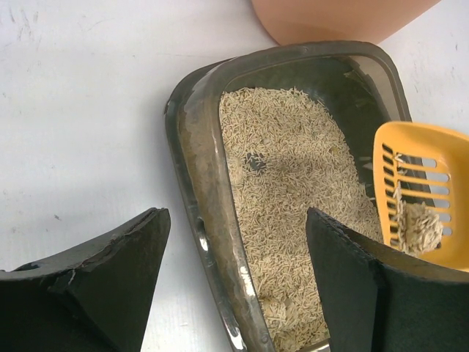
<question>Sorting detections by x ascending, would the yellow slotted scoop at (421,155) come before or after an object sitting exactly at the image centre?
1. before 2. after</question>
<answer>2.</answer>
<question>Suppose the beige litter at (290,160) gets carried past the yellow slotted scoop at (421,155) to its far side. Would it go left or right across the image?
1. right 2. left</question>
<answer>1.</answer>
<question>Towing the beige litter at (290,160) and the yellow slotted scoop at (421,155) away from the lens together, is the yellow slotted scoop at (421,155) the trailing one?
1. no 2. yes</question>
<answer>2.</answer>
